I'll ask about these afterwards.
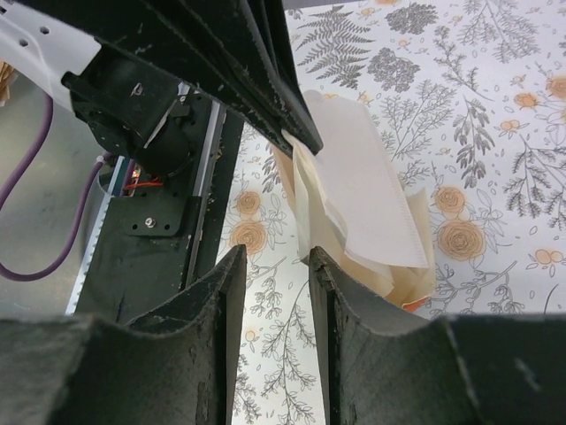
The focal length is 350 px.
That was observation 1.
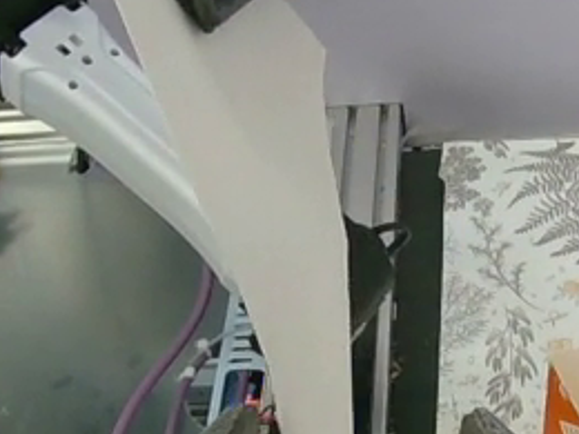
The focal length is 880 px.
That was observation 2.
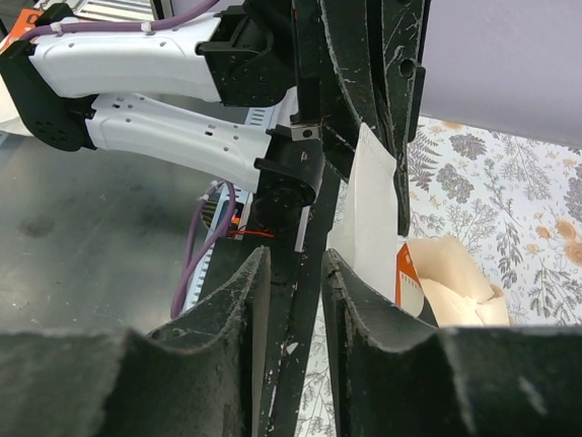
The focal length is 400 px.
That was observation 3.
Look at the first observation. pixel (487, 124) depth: 354 mm
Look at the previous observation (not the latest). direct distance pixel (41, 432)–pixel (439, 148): 410 mm
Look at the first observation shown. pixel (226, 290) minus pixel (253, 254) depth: -252 mm
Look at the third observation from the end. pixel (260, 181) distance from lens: 384 mm
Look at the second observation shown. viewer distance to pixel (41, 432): 633 mm
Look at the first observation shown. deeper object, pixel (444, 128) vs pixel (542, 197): pixel (444, 128)
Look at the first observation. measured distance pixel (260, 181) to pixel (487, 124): 244 mm
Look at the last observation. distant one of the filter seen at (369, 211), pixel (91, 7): pixel (91, 7)
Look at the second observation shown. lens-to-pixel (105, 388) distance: 651 mm
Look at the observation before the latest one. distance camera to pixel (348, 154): 793 mm
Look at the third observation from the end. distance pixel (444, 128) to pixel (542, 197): 112 mm
